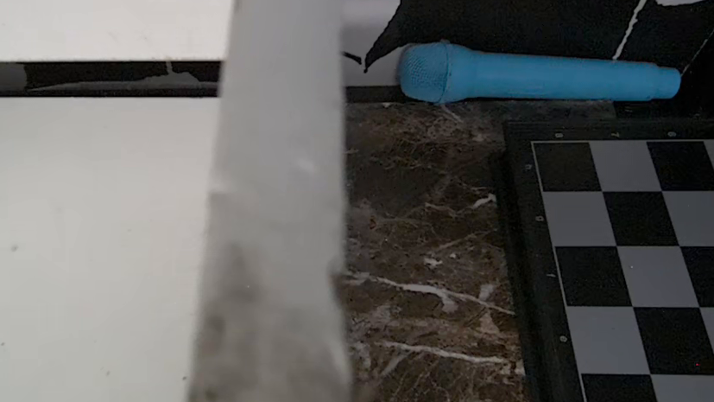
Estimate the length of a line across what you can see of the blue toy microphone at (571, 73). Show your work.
Real size ≈ 23.3 cm
Opposite edges: (398, 73), (680, 73)
Size in pixels = 680 - 398 = 282 px
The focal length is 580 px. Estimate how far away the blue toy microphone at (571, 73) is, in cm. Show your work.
Distance = focal length · real size / size in pixels = 580 · 23.3 / 282 = 47.9 cm
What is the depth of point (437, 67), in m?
0.47
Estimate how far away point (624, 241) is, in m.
0.38
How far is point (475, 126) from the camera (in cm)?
48.3
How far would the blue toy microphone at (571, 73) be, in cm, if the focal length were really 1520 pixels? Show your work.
Distance = focal length · real size / size in pixels = 1520 · 23.3 / 282 = 125.6 cm
